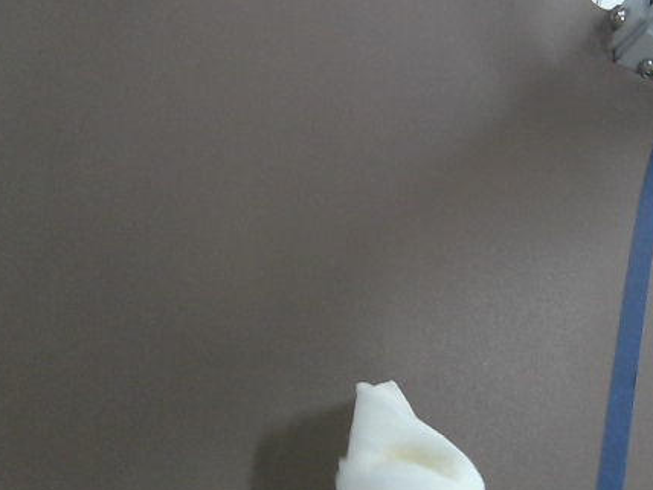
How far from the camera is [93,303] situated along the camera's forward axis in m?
0.211

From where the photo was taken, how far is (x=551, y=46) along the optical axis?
0.298 m

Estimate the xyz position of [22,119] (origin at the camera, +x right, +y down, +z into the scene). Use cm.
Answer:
(-9.4, -3.9, 22.6)

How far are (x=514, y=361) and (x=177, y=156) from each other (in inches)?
5.21

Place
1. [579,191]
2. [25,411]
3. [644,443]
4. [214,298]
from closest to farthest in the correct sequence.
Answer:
[25,411]
[214,298]
[644,443]
[579,191]

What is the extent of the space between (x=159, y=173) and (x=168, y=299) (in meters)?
0.042

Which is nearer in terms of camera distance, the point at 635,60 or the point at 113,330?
the point at 113,330

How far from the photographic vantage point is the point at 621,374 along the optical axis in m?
0.250

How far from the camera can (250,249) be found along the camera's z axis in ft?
0.754

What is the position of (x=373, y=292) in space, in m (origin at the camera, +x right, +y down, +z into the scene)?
(0.016, 0.016, 0.236)

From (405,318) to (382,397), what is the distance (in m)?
0.035

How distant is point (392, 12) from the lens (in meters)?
0.282

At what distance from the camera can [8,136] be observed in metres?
0.223

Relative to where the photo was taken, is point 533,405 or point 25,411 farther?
point 533,405

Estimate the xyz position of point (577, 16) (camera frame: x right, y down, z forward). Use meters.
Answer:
(0.111, -0.102, 0.308)

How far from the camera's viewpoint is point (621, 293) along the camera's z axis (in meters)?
0.263

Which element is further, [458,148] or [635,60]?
[635,60]

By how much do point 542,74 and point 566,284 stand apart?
3.65 inches

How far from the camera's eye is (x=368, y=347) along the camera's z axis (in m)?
0.228

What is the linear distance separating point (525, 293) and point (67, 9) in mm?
186

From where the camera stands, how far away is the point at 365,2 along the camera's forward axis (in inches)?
11.01

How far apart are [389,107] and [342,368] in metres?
0.101

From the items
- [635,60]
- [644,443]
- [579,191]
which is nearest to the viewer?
[644,443]
